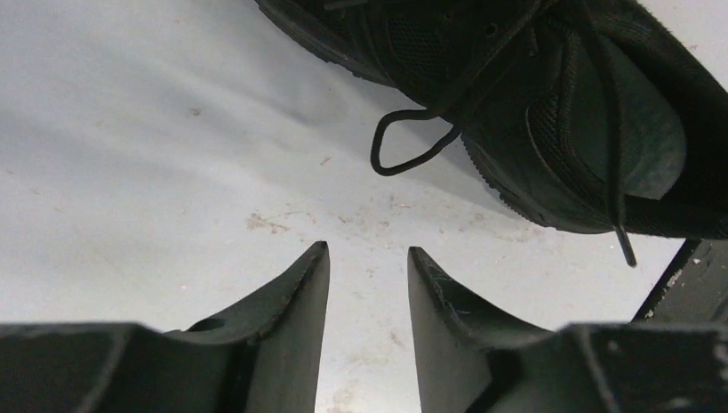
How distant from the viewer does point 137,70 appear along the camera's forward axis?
0.209 meters

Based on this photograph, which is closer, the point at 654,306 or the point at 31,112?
the point at 31,112

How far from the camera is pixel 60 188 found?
223 mm

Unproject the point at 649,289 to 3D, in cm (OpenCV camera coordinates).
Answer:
(20.1, 5.8, 26.2)

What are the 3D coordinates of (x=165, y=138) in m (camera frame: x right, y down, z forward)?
(-0.113, -0.039, 0.219)

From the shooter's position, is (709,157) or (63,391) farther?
(709,157)

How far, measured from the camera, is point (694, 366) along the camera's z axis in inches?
1.24

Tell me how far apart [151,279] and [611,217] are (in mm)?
253

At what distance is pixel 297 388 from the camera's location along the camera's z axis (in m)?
0.089

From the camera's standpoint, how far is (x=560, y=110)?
13.0 centimetres

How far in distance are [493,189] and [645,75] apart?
0.101 metres

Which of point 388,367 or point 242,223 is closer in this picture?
point 242,223

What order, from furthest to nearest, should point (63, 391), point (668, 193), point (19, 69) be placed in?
point (19, 69)
point (668, 193)
point (63, 391)

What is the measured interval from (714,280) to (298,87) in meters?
0.309

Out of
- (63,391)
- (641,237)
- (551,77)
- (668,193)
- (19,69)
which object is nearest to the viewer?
(63,391)

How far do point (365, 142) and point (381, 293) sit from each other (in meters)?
0.099

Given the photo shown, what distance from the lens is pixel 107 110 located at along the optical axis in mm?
213

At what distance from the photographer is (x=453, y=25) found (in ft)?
0.420

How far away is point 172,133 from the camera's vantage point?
0.218m

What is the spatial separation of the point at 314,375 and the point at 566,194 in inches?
4.72

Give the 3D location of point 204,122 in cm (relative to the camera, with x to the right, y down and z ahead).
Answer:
(-9.0, -4.8, 21.8)

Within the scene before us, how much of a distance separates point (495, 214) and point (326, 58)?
0.138m

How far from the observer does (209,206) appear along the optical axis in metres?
0.230
